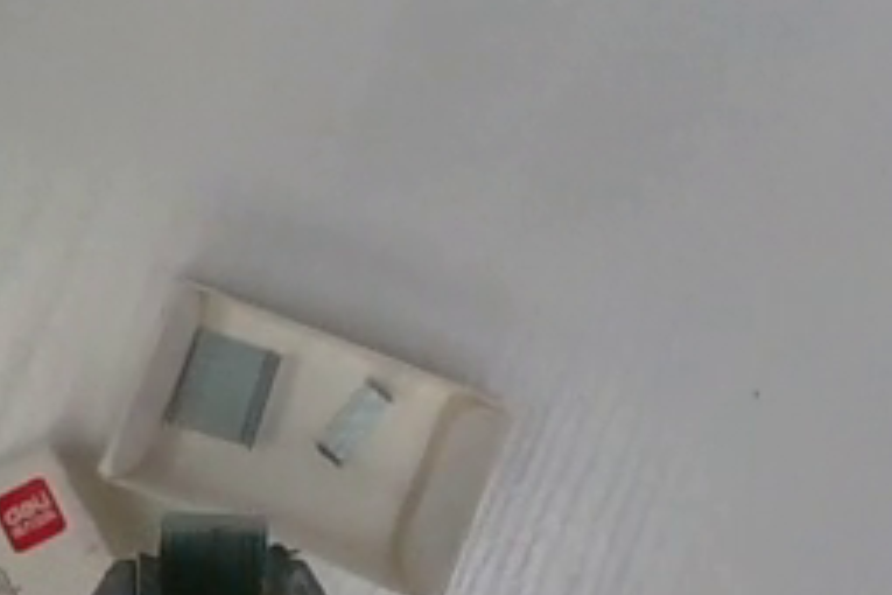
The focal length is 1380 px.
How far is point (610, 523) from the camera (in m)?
0.21
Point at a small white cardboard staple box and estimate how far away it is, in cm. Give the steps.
Location: (264, 414)
Edge pixels: (143, 377), (476, 506)
Apparent size = √((476 − 143)² + (506 − 377)²) = 357 px
Real size ≈ 5.4 cm
Depth = focal length × real size / apparent size = 1380 × 5.4 / 357 = 20.9 cm
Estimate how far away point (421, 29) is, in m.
0.20
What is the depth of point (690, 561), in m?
0.21
